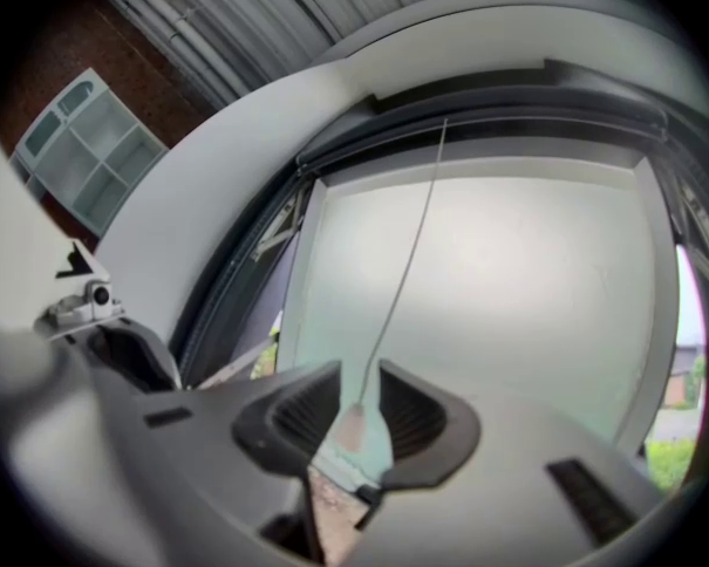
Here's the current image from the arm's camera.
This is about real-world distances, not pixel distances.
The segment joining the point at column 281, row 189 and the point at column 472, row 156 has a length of 45.9 centimetres.
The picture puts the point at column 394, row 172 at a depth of 36.2 centimetres.
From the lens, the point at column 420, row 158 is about 30.1 centimetres away.
